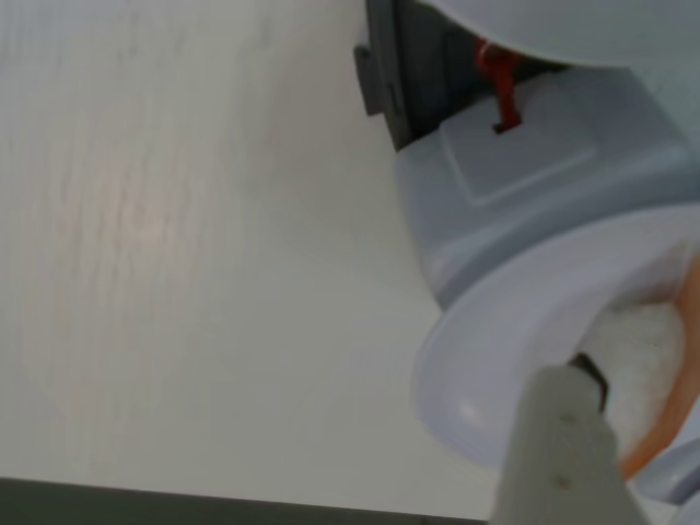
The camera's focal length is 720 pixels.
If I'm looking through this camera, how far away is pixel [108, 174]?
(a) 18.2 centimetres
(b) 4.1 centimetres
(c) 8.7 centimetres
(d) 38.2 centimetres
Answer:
(a)
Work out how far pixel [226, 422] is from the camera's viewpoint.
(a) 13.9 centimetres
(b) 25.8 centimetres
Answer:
(b)
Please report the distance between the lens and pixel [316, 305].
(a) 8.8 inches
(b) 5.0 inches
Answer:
(a)
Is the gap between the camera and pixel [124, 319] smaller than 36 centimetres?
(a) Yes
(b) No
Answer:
(a)
